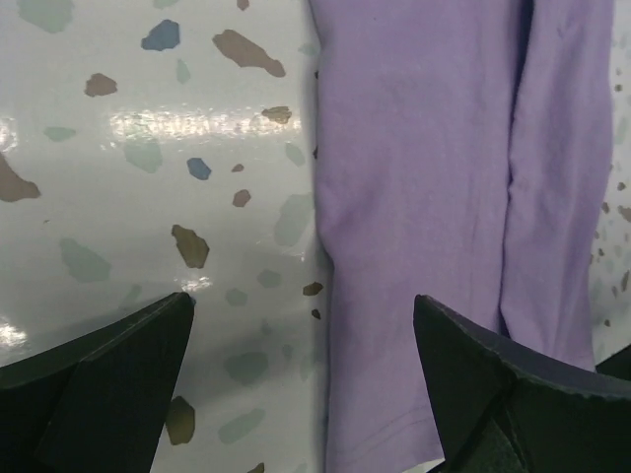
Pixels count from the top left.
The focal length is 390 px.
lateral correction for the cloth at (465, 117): right
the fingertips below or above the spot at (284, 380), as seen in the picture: above
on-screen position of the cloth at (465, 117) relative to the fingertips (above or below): above
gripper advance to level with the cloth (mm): 112
